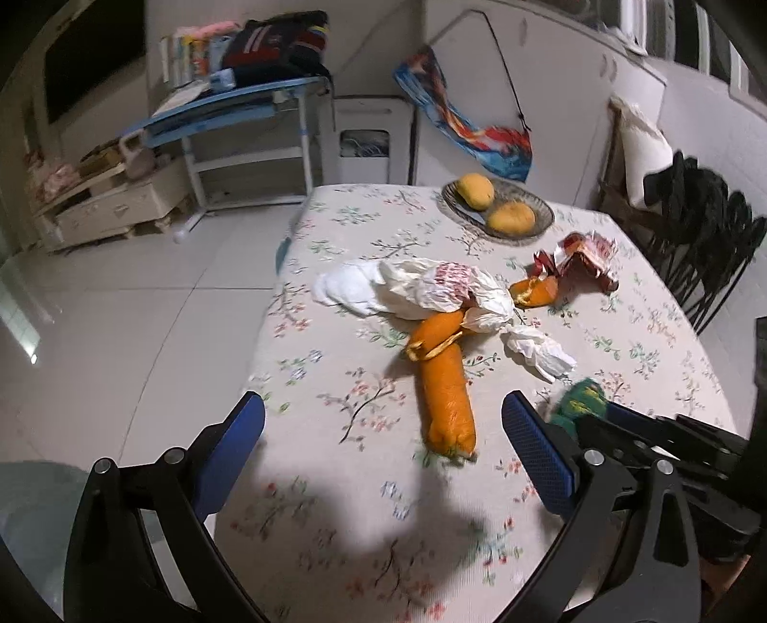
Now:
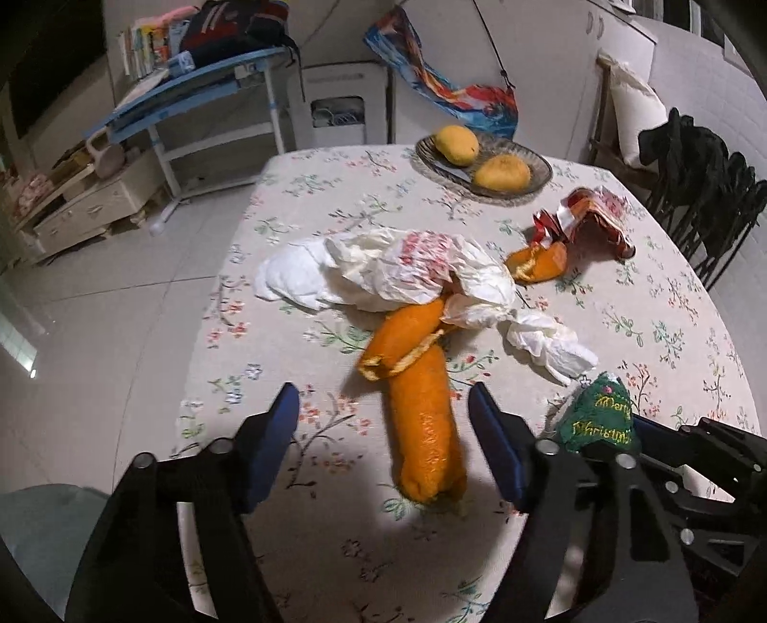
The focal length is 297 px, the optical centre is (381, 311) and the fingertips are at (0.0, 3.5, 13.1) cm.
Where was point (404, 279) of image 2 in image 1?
[437, 294]
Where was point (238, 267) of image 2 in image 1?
[298, 277]
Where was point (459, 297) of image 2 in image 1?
[474, 309]
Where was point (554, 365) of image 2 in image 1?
[542, 365]
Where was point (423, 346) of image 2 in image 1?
[448, 341]
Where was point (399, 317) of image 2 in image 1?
[432, 320]
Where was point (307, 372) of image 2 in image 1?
[358, 358]
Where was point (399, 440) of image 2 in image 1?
[428, 408]
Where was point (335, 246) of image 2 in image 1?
[387, 267]
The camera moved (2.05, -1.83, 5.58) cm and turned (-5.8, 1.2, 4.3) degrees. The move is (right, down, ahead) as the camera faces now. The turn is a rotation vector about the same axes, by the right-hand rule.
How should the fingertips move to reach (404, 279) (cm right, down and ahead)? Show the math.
Same point in image 1: (437, 294)
Lens distortion: small
Without the rotation = (437, 294) rotated by (5.8, -1.2, -4.3) degrees = (429, 260)
Parallax in x = 429 - 404 = 25 px
Pixels from centre = 429 - 381 = 48 px
Depth = (focal length * move right - pixels from centre * move ahead) / parallax = (297 * 2.05 - 48 * 5.58) / 25 = (608.85 - 267.84) / 25 = 341.01 / 25 = 13.6 cm
Right of the camera = (x - centre x) * depth / focal length = (404 - 381) * 13.6 / 297 = 1.1 cm
Down from the camera = (y - centre y) * depth / focal length = (279 - 311) * 13.6 / 297 = -1.5 cm
From the fingertips = (right, down, depth) - fingertips = (1.1, -1.5, 13.6) - (0.0, 3.5, 13.1) = (1.1, -5.0, 0.5) cm
Between the fingers? no
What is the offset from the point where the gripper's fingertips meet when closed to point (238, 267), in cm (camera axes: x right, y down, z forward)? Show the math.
Same point in image 1: (298, 277)
Lens distortion: too large to triangulate
Depth: about 19.3 cm
Right of the camera: about -10.3 cm
Down from the camera: about -3.2 cm
From the fingertips = (right, down, depth) - fingertips = (-10.3, -3.2, 19.3) - (0.0, 3.5, 13.1) = (-10.3, -6.7, 6.2) cm
Between the fingers? no
